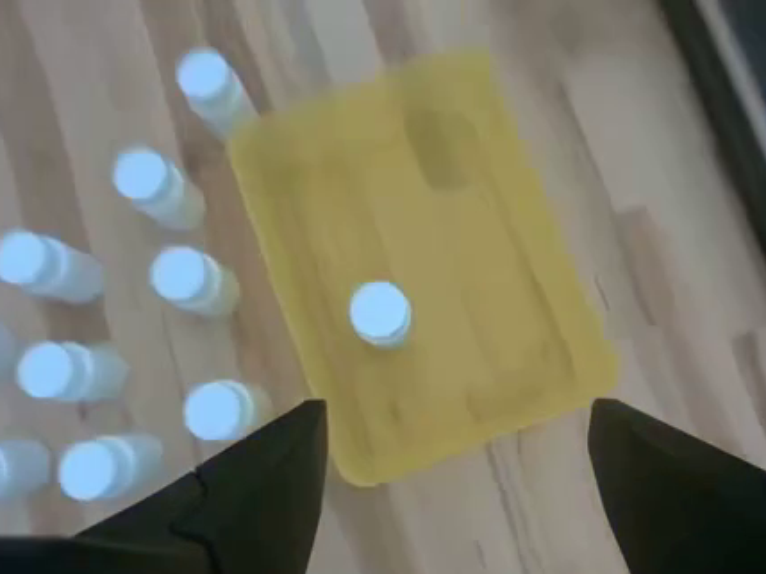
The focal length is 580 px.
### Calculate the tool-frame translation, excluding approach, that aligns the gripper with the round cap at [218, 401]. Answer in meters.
left: 0.127 and down: 0.117

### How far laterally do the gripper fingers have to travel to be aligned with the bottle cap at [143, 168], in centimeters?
left: 18.4

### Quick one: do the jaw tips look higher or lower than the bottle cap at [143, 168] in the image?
lower

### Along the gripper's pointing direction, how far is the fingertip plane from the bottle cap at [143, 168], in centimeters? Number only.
29.6

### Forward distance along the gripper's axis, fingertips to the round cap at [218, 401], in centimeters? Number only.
22.3

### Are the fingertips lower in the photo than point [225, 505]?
no

